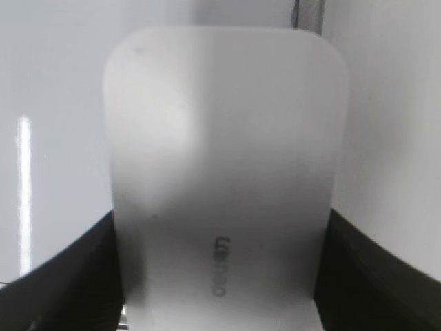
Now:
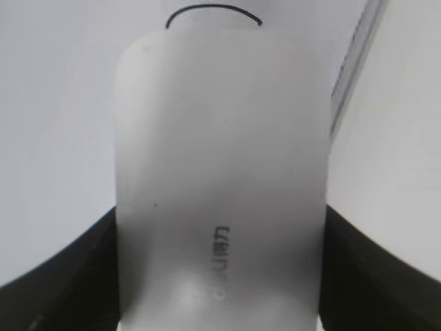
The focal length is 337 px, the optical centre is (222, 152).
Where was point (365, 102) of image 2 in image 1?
out of view
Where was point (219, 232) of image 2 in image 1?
moved
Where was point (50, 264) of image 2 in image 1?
on the gripper
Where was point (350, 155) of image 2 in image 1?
out of view
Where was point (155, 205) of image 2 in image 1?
moved
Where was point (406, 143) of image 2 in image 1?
out of view
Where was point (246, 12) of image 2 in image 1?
out of view
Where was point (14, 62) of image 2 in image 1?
out of view
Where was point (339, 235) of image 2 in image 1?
on the gripper
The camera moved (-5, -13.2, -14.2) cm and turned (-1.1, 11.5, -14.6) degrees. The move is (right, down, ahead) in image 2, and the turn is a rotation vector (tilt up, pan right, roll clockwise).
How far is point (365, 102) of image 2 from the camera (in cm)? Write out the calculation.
In image 1: out of view, so can't triangulate
Estimated depth ≈ 32.3 cm
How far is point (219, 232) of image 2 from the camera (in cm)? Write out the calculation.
In image 1: it moved, so can't triangulate
Estimated depth ≈ 9.2 cm
